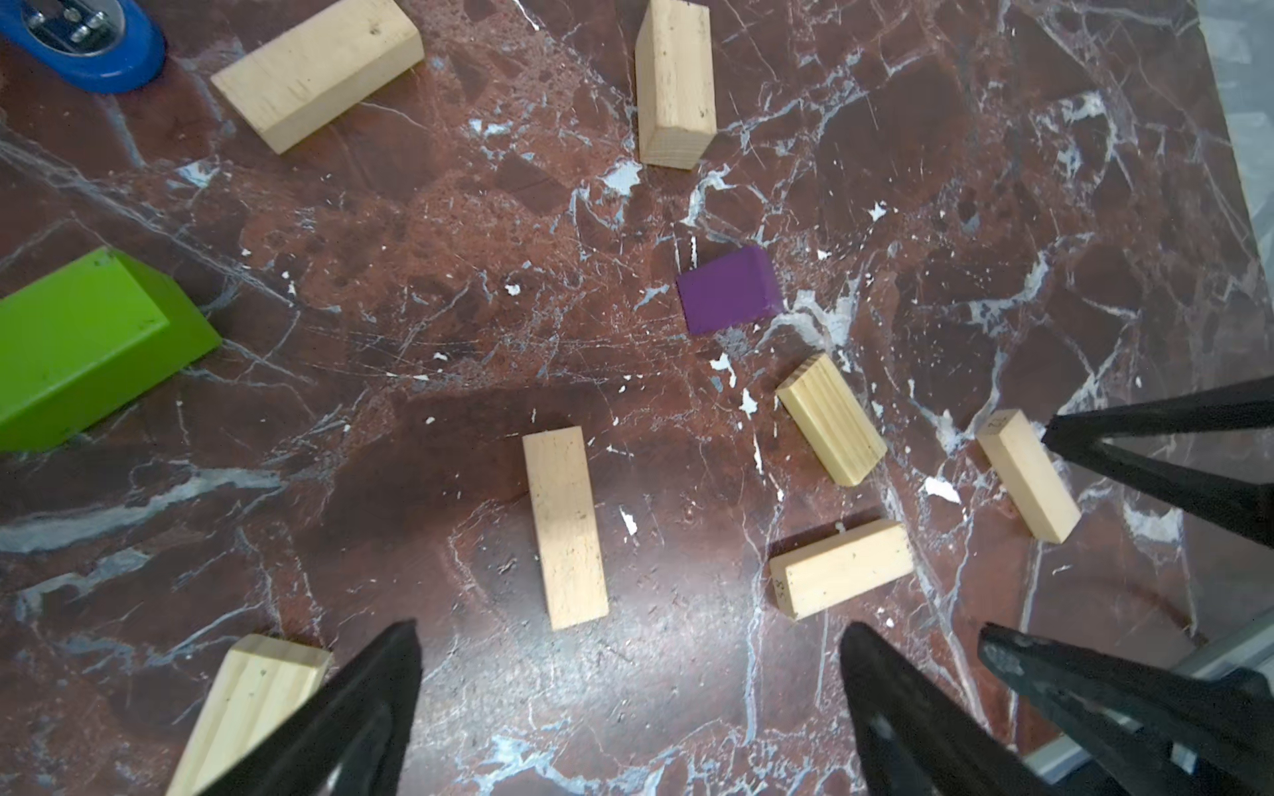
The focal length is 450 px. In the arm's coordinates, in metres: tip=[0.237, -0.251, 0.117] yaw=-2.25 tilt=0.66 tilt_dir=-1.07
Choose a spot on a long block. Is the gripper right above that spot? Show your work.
Long block: at (565, 527)
Spot straight below the gripper: (564, 560)
Offset right in the picture ≈ 0.000 m
Offset up in the picture ≈ 0.013 m
Picture right, in the arm's axes = (cos(yaw), sin(yaw)) = (cos(-2.25), sin(-2.25)) = (-0.628, -0.778)
Picture up, in the arm's axes = (-sin(yaw), cos(yaw)) = (0.778, -0.628)
Move = offset right × picture right + offset up × picture up = 0.000 × (-0.628, -0.778) + 0.013 × (0.778, -0.628) = (0.010, -0.008) m
Goal = tip + move = (0.237, -0.251) + (0.010, -0.008) = (0.247, -0.259) m
Length of the move = √(0.010² + (-0.008)²) = 0.013 m
Lined up (within 0.02 m)? 0.013 < 0.02, so yes
